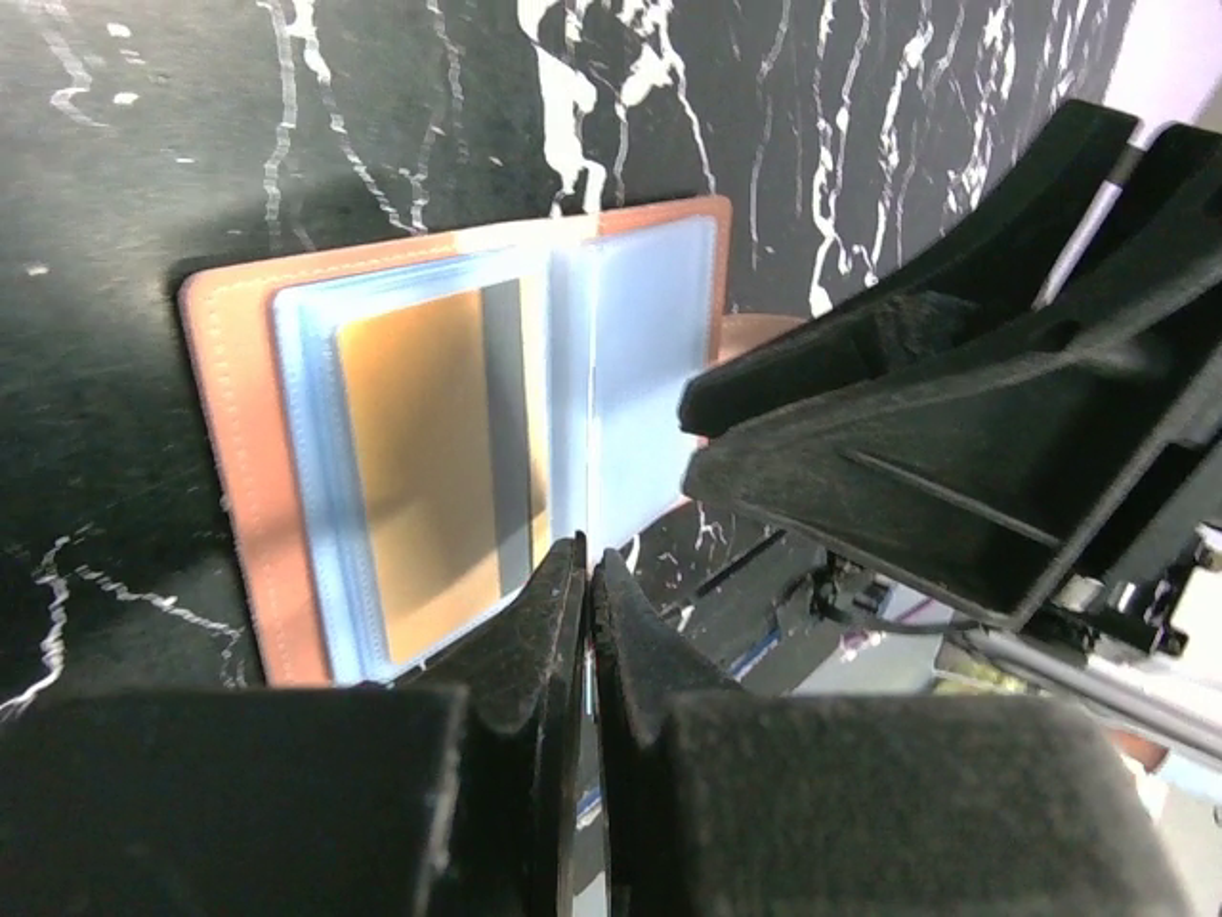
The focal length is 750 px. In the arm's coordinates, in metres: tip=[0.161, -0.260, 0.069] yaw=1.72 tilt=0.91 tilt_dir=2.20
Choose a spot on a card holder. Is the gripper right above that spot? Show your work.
Card holder: at (482, 400)
Going straight down, the gripper lands at: (450, 485)
Error right in the picture: about 0.011 m
Error up in the picture: about 0.019 m
Picture right, in the arm's axes = (cos(yaw), sin(yaw)) = (cos(1.72), sin(1.72)) = (-0.149, 0.989)
Picture up, in the arm's axes = (-sin(yaw), cos(yaw)) = (-0.989, -0.149)
Move = error right * picture right + error up * picture up = 0.011 * (-0.149, 0.989) + 0.019 * (-0.989, -0.149) = (-0.020, 0.008) m
Target = tip + move = (0.161, -0.260) + (-0.020, 0.008) = (0.141, -0.252) m
Length of the move = sqrt((-0.020)^2 + 0.008^2) = 0.022 m
Lined up (within 0.02 m)? 0.022 >= 0.02, so no
